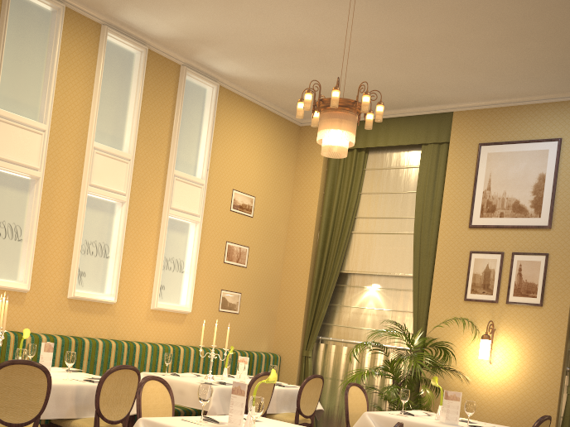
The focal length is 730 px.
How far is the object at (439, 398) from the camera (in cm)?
646.5
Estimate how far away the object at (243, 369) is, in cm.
803.0
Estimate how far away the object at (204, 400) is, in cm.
441.7
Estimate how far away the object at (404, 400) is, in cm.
646.9
